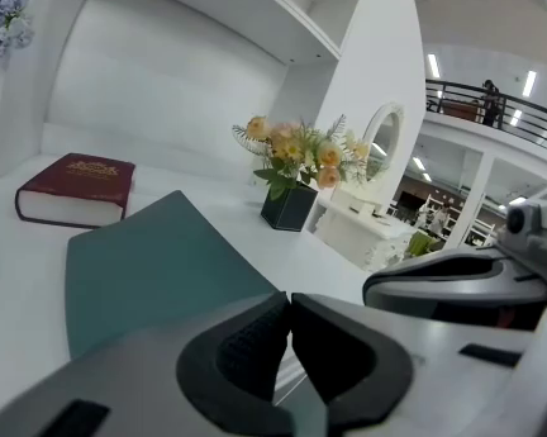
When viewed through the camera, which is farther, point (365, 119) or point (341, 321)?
point (365, 119)

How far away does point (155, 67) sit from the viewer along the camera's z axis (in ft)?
1.311

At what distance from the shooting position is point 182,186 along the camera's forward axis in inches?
19.22

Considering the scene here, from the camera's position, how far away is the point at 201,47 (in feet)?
1.417

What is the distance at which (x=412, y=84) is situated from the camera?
3.853 ft

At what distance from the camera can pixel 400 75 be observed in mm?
1018

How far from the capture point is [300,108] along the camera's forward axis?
0.553 meters

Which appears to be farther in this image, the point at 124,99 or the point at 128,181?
the point at 124,99

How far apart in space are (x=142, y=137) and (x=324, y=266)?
1.978ft

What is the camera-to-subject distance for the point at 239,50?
19.29 inches

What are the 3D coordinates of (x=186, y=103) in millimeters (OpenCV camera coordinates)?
(-272, -347, 503)

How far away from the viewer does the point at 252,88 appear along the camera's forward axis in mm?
584

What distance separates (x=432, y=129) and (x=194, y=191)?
432.3cm

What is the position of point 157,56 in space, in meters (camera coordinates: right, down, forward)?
(-0.336, -0.442, 0.385)

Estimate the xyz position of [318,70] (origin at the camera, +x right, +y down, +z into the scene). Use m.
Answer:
(0.138, -0.470, 0.493)

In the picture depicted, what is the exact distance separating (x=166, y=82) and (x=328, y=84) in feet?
1.571

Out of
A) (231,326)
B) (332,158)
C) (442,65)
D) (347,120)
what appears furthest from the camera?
(442,65)

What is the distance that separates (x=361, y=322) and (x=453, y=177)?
5.739m

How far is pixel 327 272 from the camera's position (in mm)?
363

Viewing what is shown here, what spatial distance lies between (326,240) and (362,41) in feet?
3.834

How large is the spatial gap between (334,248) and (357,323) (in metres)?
1.123

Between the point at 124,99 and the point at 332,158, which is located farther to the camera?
the point at 124,99

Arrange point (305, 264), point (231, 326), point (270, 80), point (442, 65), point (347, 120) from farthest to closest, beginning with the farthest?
1. point (442, 65)
2. point (347, 120)
3. point (270, 80)
4. point (305, 264)
5. point (231, 326)
